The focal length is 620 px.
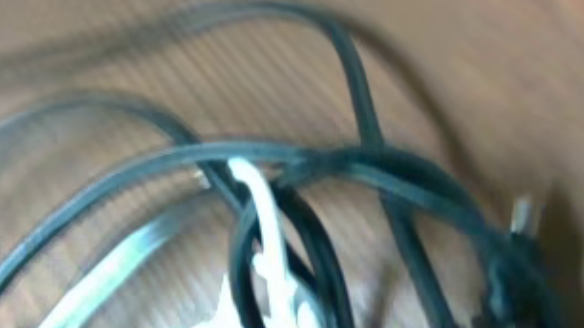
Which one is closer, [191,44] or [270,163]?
[270,163]

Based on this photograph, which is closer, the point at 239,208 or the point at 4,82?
the point at 239,208

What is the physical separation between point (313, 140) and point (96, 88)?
80 millimetres

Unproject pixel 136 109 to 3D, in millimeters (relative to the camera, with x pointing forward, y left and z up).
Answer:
(191, 46, 16)

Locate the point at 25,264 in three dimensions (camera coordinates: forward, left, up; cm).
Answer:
(18.8, 7.9, -3.0)

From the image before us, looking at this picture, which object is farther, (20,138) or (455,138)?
(20,138)

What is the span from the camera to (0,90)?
220 mm

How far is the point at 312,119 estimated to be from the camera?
0.539ft

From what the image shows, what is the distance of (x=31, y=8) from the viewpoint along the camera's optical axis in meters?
0.23

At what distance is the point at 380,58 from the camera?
16.2cm

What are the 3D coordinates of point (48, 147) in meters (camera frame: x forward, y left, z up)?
(0.201, 0.076, 0.005)

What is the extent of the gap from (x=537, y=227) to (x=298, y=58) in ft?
0.26

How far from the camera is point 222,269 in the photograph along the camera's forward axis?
0.16 meters

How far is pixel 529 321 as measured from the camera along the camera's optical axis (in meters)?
0.12

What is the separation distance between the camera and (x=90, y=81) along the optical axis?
0.666 ft

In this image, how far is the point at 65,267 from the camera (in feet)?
0.59

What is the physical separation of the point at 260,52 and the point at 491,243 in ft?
0.28

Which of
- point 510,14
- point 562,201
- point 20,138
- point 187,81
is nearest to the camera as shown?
point 562,201

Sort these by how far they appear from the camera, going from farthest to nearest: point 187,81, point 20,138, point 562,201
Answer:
point 20,138, point 187,81, point 562,201

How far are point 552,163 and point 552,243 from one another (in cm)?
1.8

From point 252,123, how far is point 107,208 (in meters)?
0.05

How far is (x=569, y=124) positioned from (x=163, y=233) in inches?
4.22

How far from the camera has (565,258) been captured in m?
0.13
